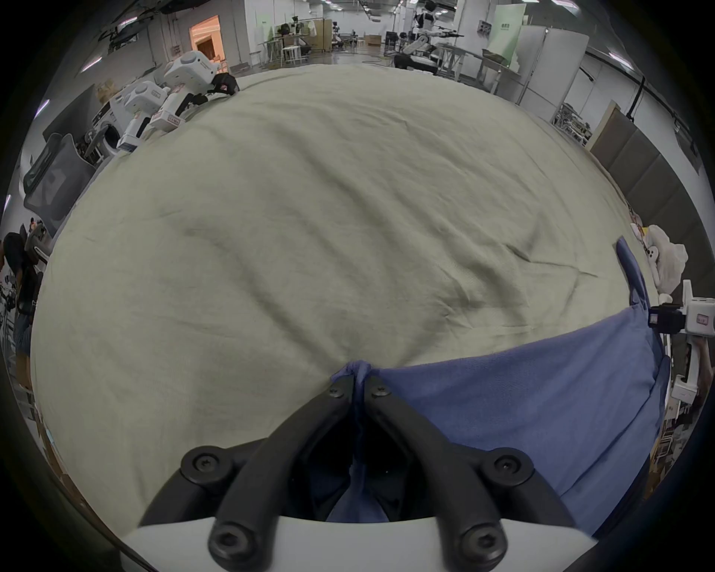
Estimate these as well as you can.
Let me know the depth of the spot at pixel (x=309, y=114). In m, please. 0.200
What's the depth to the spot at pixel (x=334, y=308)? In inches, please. 4.0
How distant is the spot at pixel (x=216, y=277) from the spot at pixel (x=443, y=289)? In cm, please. 13.0
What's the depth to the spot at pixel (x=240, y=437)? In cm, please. 7.4
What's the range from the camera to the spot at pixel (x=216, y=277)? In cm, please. 10.7
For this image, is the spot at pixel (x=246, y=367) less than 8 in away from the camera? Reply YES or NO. YES.
